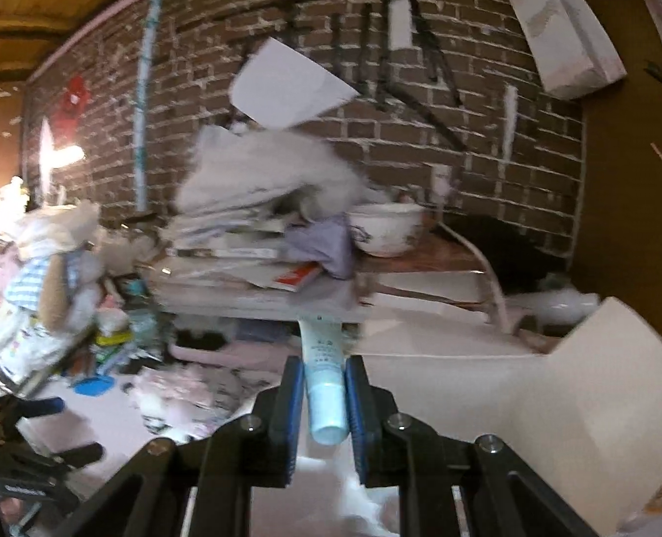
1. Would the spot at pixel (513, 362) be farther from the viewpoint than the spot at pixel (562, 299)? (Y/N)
N
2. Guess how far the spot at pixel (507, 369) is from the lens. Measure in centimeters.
Around 18.8 cm
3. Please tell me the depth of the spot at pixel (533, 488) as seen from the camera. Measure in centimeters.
Around 4.3 cm
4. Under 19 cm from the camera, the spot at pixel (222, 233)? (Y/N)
N
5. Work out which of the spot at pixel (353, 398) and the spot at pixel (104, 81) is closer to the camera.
The spot at pixel (353, 398)
